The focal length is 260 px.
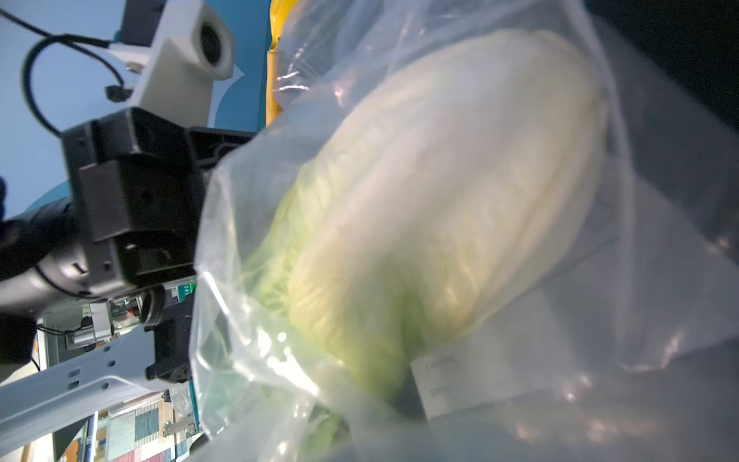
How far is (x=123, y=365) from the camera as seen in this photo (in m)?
0.256

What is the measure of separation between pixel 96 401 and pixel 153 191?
0.274m

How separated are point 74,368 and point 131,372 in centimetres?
5.5

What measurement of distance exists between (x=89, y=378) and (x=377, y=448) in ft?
1.007

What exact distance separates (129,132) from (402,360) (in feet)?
0.405

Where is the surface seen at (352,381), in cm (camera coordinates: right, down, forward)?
(-0.6, 4.6, 8.8)

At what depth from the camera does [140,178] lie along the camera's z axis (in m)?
0.097

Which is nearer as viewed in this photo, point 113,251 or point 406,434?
point 406,434

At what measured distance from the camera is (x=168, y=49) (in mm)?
116

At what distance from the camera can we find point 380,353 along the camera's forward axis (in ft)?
0.292

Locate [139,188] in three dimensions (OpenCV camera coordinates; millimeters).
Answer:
(-85, -15, 96)

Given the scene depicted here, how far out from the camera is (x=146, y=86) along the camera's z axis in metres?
0.110

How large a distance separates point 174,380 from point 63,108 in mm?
399

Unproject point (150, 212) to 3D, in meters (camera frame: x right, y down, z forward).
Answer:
(-0.082, -0.007, 0.098)

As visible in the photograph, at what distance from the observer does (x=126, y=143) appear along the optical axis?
0.093m

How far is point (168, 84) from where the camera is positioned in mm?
116

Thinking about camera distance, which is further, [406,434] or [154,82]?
[154,82]

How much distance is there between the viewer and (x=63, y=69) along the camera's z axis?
33.4cm

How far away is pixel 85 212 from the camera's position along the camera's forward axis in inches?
3.77
